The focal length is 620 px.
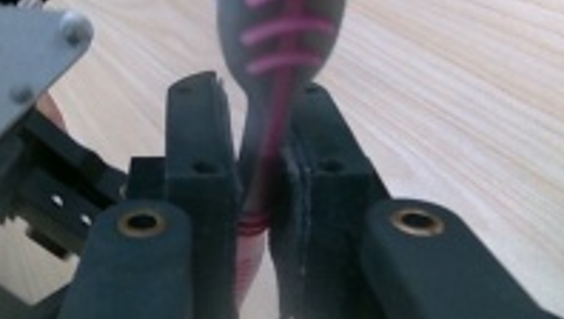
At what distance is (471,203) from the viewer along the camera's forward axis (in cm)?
27.1

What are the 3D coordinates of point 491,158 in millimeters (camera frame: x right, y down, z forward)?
(87, -2, 281)

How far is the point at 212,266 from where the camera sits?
8.2 cm

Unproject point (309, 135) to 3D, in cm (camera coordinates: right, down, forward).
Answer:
(0.3, -0.3, 8.8)

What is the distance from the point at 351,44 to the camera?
35.1 cm

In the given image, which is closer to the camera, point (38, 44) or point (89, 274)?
point (89, 274)

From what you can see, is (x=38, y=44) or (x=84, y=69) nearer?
(x=38, y=44)

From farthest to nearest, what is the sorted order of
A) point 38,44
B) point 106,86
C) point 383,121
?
point 106,86 > point 383,121 > point 38,44

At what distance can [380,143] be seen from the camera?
0.305 meters

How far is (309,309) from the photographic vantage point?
8.6 centimetres

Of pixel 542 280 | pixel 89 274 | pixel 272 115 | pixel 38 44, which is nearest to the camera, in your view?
pixel 89 274

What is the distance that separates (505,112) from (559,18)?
0.200ft

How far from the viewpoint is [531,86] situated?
0.296m

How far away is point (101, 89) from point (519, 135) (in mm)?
259

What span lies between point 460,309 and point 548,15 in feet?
0.951

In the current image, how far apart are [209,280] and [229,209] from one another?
0.010m

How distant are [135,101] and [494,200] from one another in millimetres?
220

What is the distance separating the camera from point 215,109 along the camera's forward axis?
9.3cm

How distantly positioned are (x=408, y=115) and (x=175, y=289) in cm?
25.9

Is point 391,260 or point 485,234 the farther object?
point 485,234

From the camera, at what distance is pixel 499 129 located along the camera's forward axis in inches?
11.32

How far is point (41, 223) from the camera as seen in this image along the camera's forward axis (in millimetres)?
177

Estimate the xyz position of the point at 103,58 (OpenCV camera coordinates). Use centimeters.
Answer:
(-12.8, -7.2, 42.8)
